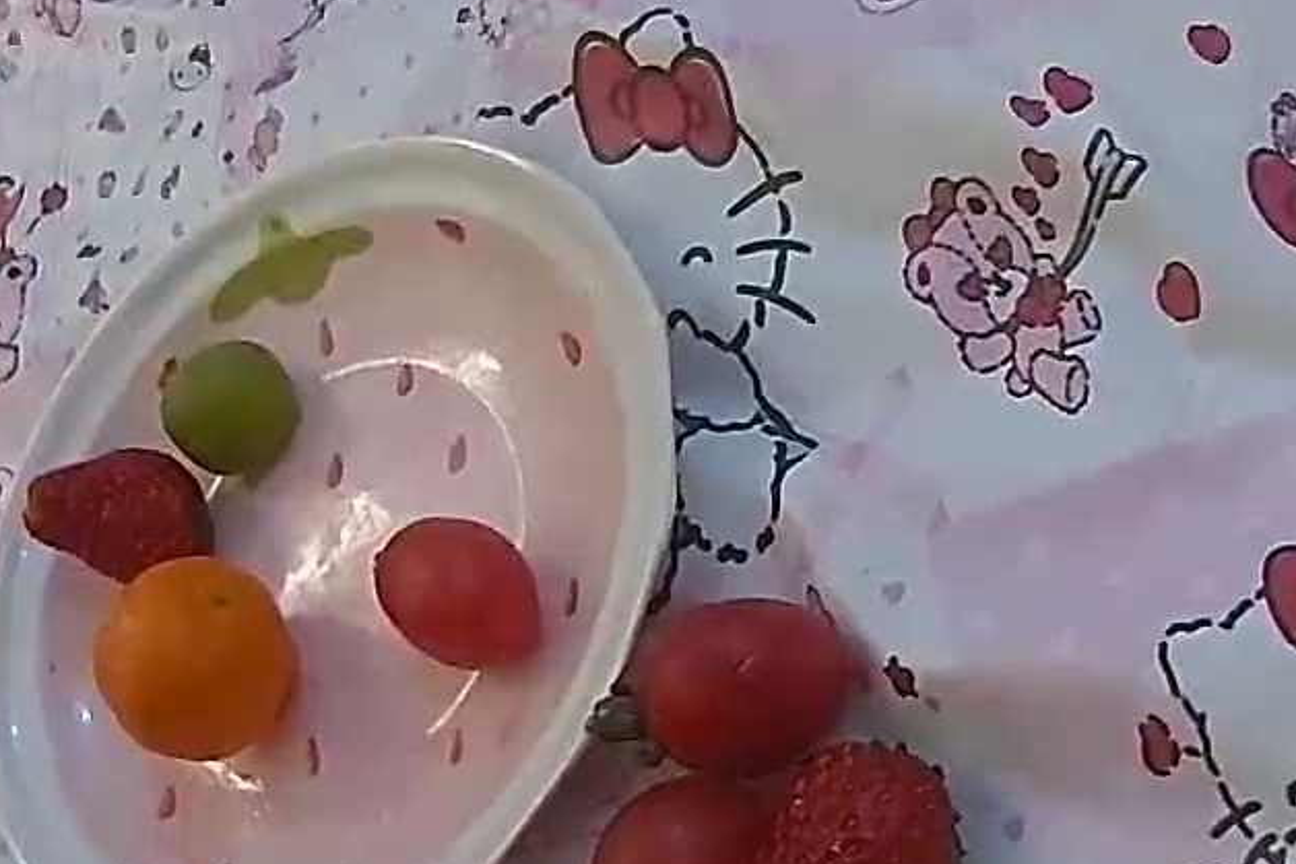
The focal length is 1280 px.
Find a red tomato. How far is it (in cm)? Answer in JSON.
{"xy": [455, 584], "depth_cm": 24.2}
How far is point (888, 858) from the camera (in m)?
0.18
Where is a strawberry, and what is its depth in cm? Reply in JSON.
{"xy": [122, 510], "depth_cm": 28.3}
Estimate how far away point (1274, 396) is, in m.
0.19
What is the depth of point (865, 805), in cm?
18.5
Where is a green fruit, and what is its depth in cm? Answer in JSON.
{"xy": [225, 399], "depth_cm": 29.3}
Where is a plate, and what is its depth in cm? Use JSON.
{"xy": [467, 333], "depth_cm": 28.9}
